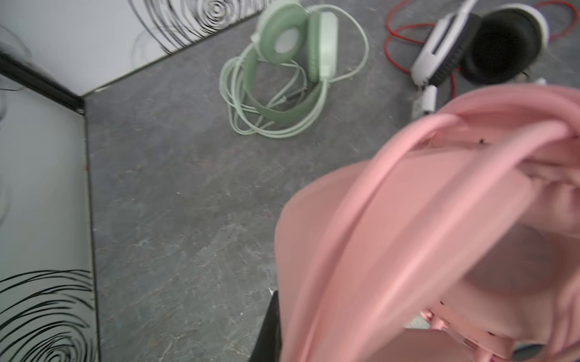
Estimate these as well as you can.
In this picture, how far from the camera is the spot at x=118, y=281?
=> 384 mm from the camera.
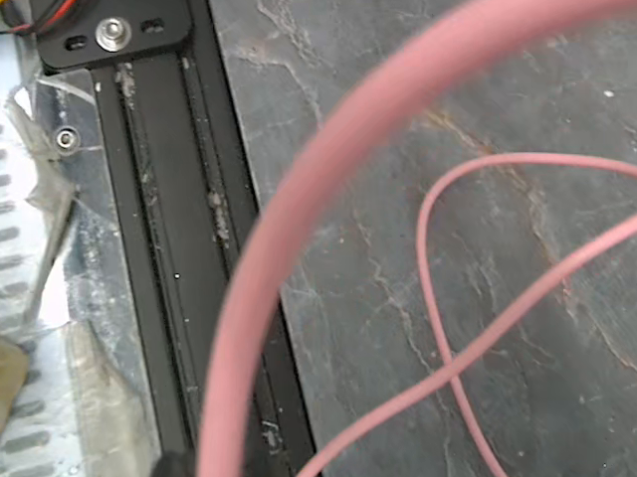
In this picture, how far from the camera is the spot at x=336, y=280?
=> 302 mm from the camera.
